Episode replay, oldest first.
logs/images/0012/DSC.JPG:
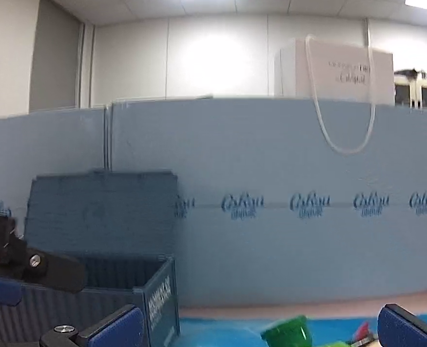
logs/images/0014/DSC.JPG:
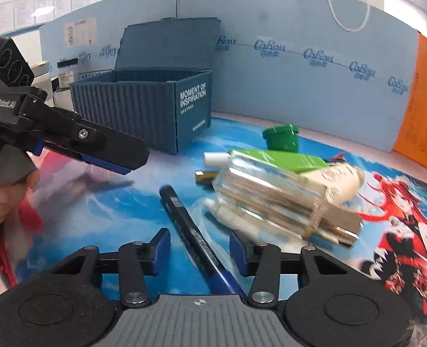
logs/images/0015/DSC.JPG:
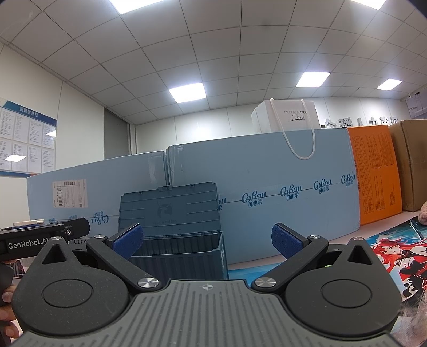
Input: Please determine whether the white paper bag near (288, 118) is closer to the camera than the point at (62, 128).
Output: yes
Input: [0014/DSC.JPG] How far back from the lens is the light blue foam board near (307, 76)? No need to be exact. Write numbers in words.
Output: thirty-three centimetres
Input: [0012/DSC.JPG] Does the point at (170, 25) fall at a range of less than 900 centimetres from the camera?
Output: yes
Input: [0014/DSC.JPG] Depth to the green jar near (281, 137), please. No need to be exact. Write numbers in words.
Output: twenty-four centimetres
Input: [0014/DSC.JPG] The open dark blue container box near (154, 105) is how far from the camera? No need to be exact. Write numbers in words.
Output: twenty-four centimetres
